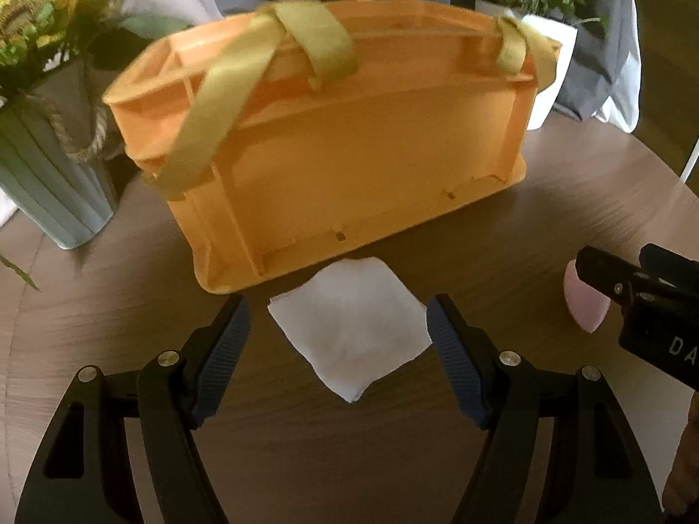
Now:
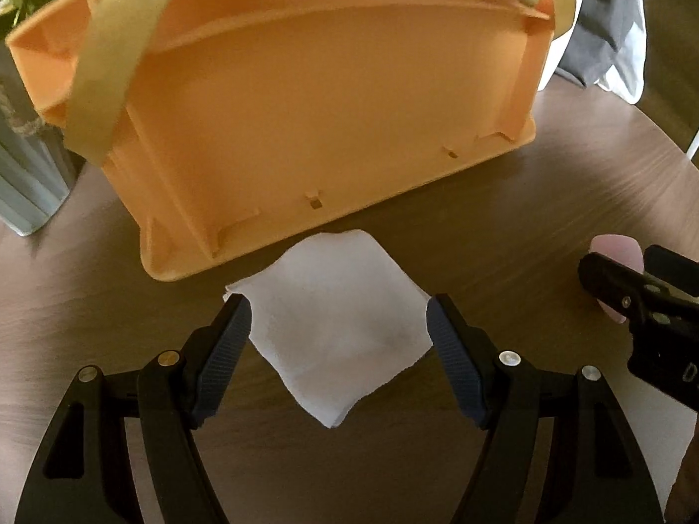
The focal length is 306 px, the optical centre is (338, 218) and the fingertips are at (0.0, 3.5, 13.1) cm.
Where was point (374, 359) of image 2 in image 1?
[383, 354]
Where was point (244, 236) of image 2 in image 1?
[284, 260]
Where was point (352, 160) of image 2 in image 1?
[370, 203]
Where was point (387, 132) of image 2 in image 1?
[398, 181]
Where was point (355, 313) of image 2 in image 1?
[369, 320]
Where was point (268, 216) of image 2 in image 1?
[302, 245]
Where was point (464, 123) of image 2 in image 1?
[462, 170]
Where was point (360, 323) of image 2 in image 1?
[373, 328]
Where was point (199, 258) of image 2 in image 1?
[248, 275]
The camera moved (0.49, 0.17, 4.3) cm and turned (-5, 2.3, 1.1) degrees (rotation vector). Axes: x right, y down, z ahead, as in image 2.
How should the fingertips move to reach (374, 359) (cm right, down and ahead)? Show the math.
Match in image 1: (383, 354)
Lens distortion: small
Corrected for the turn = (383, 354) rotated by (5, -2.3, -1.1) degrees = (371, 322)
Shift in y = 322 - 359 = -37 px
Pixels from centre = 322 - 218 = 104 px
Depth = (focal length × move down - pixels from centre × move ahead) / shift = (306 × 0.17 - 104 × 4.3) / (-37) = (52.02 - 447.2) / (-37) = -395.18 / (-37) = 10.7 cm
Right of the camera ≈ 1.4 cm
Down from the camera ≈ 5.4 cm
Offset = (right, down, depth) - fingertips = (1.4, 5.4, 10.7) - (0.0, 3.5, 13.1) = (1.4, 1.9, -2.4) cm
Between the fingers? maybe
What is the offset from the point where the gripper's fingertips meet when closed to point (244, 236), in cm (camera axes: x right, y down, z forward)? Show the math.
Match in image 1: (284, 260)
Lens distortion: small
Corrected for the turn = (284, 260) rotated by (5, -2.3, -1.1) degrees = (272, 234)
Shift in x = 272 - 244 = 28 px
Pixels from centre = 272 - 338 = -66 px
Depth = (focal length × move right - pixels from centre × move ahead) / shift = (306 × 0.49 - (-66) × 4.3) / 28 = (149.94 - (-283.8)) / 28 = 433.74 / 28 = 15.5 cm
Right of the camera = (x - centre x) × depth / focal length = (244 - 338) × 15.5 / 306 = -4.8 cm
Down from the camera = (y - centre y) × depth / focal length = (236 - 218) × 15.5 / 306 = 0.9 cm
Offset = (right, down, depth) - fingertips = (-4.8, 0.9, 15.5) - (0.0, 3.5, 13.1) = (-4.8, -2.6, 2.4) cm
Between the fingers? no
